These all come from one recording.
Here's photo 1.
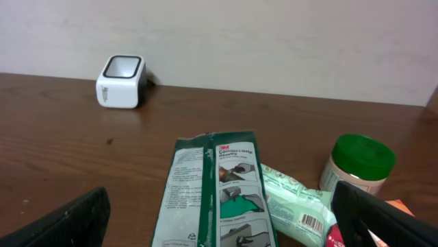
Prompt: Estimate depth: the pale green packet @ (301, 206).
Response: 10.5 inches

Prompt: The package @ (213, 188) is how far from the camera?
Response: 11.2 inches

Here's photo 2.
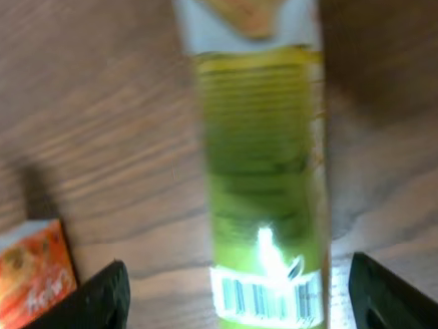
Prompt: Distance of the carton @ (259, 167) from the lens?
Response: 3.6 inches

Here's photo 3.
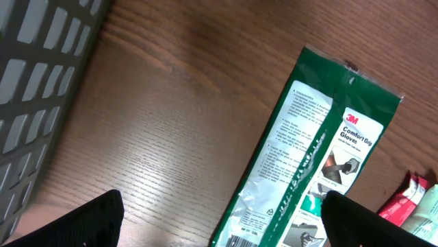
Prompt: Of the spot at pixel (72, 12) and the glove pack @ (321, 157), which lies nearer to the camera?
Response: The spot at pixel (72, 12)

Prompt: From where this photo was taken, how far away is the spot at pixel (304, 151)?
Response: 10.1 inches

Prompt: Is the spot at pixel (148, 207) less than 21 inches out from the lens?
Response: Yep

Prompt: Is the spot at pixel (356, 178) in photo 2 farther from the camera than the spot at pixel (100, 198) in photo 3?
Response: Yep

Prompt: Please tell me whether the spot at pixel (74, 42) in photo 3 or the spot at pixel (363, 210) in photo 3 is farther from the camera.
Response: The spot at pixel (74, 42) in photo 3

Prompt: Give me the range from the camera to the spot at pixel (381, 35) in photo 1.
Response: 20.3 inches

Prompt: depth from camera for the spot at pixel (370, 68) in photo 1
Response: 22.0 inches

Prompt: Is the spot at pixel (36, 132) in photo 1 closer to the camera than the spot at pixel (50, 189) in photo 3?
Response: Nope

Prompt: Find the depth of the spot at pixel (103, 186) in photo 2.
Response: 7.1 inches

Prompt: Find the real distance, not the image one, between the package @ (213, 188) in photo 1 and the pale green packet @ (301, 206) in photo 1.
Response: 4.3 inches

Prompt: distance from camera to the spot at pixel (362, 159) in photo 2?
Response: 5.5 inches

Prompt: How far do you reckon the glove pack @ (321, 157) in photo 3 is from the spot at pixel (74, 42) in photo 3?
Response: 10.6 inches

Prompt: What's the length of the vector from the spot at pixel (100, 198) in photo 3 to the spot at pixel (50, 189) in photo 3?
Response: 8.6 inches

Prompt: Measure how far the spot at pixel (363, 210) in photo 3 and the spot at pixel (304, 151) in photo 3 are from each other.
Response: 7.6 inches

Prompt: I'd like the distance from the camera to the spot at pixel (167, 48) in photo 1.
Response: 22.1 inches

